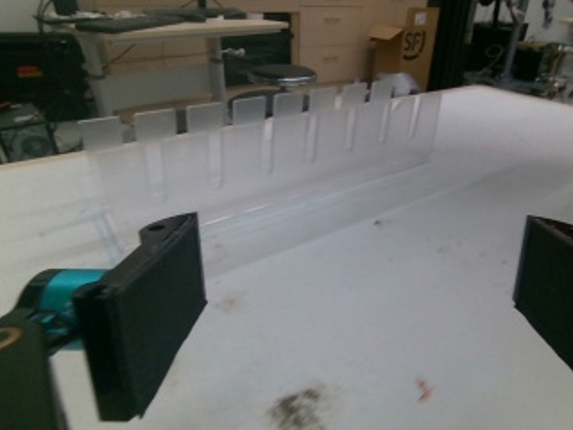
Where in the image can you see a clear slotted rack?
(264, 156)

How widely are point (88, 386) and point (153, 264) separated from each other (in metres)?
0.132

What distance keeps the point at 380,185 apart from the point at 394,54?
109.24 inches

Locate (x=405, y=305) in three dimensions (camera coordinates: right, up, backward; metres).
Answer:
(0.068, -0.051, -0.215)

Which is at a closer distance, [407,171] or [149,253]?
[149,253]

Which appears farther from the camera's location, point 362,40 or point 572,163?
point 362,40

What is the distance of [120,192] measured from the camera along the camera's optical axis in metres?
0.248

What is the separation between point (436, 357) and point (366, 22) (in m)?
3.105

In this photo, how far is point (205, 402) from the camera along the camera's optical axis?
166mm

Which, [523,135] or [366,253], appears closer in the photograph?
[366,253]

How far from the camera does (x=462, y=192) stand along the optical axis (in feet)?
1.128

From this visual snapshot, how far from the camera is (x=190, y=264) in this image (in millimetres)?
91

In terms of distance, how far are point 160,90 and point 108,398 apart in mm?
2079

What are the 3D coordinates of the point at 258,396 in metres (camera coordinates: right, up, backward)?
(-0.012, -0.078, -0.168)

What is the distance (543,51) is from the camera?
279.4cm

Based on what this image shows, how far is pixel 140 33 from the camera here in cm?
142.5

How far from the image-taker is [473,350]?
186 mm

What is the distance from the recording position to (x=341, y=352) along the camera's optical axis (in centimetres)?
18.8
